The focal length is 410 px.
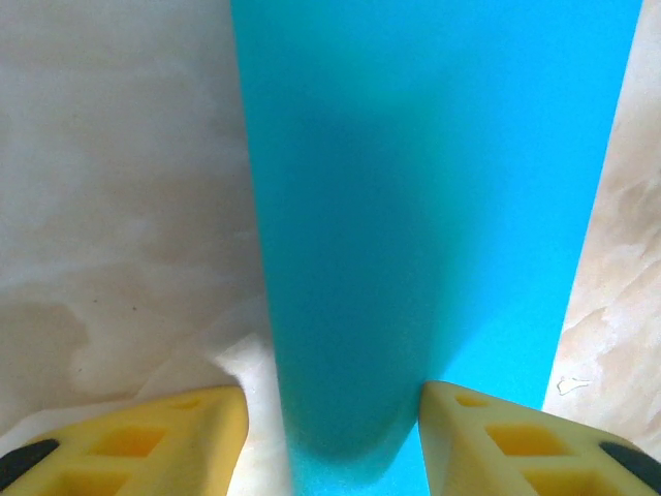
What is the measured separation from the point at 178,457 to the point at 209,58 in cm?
6.1

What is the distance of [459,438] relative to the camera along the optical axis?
6.9 centimetres

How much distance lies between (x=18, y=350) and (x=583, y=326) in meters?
0.146

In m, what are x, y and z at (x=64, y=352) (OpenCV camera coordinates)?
(-0.046, 0.018, 0.071)

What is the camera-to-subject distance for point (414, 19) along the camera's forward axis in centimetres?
6.9

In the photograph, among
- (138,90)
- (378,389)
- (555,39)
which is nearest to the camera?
(138,90)

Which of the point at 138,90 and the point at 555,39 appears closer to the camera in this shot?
the point at 138,90

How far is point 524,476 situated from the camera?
5.6 centimetres

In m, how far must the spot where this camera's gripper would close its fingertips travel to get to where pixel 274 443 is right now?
0.019

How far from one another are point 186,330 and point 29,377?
0.090ft

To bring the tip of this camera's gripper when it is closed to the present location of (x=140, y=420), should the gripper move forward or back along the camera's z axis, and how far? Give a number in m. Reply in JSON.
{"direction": "back", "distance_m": 0.022}

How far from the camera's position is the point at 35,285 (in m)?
0.065

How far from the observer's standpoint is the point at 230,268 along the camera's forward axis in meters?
0.076

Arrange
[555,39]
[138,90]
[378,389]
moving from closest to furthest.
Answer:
[138,90] < [555,39] < [378,389]

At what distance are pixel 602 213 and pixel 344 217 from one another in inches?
2.99

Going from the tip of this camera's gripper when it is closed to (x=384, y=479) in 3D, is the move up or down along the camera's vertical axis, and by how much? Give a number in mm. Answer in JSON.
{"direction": "down", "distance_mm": 34}

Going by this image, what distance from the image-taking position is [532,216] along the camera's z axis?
0.099 metres

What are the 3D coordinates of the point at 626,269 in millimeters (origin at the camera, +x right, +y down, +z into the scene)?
(92, 5, 122)

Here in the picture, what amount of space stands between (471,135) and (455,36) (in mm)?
19

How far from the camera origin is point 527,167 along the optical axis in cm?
9.2

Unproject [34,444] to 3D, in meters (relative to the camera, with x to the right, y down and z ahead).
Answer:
(-0.046, 0.030, 0.063)

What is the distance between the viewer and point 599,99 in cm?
9.1

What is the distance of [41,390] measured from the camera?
0.239 feet

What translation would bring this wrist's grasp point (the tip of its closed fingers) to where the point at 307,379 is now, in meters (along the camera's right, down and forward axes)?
(-0.005, -0.005, 0.000)

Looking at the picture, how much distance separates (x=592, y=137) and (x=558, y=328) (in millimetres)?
57

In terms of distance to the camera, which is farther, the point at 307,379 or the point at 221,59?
the point at 307,379
